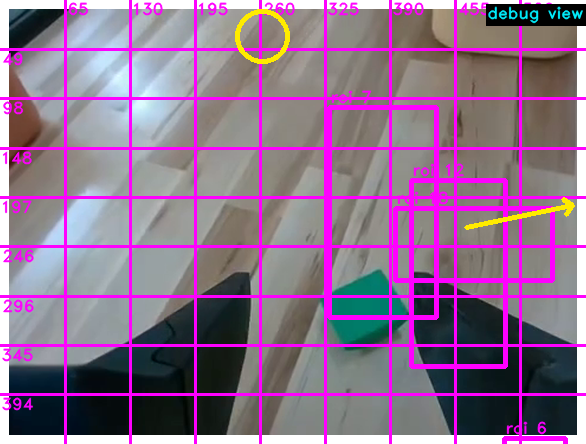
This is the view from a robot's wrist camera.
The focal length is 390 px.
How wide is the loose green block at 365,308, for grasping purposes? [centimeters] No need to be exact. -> approximately 4 centimetres
